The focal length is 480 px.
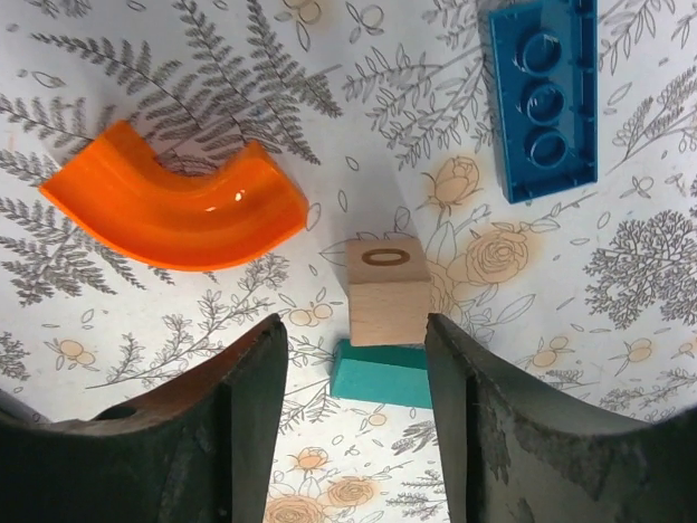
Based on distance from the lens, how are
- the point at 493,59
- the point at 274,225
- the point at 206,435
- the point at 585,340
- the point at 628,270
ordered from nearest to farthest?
the point at 206,435
the point at 493,59
the point at 274,225
the point at 628,270
the point at 585,340

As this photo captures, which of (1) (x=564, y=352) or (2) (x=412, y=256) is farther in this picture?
(1) (x=564, y=352)

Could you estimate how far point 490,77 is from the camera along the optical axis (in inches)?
6.40

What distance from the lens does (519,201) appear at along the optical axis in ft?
0.563

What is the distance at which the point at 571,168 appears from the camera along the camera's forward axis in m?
0.172

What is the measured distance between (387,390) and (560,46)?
0.154 meters

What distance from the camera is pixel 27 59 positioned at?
156 mm

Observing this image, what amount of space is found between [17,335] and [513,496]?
8.91 inches

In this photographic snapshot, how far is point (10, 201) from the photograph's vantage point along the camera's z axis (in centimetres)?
18.1

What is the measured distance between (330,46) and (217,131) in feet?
0.159

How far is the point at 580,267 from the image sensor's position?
8.04 inches

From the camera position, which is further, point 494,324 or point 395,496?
point 395,496

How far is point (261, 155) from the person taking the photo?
168mm

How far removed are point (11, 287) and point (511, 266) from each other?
209mm

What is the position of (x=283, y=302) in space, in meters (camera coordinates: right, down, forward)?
(-0.028, 0.018, 0.209)

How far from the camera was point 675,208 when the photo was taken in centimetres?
19.0

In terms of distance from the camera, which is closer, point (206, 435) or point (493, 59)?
point (206, 435)

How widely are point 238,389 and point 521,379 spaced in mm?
54

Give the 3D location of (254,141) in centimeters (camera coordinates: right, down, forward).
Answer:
(-3.3, -4.2, 17.1)

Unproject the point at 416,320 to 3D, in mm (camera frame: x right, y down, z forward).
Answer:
(25, 22, 179)

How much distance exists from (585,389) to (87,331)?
9.51 inches

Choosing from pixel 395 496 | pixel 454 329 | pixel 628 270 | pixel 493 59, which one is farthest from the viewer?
pixel 395 496

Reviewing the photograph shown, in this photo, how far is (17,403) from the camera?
23.6 centimetres
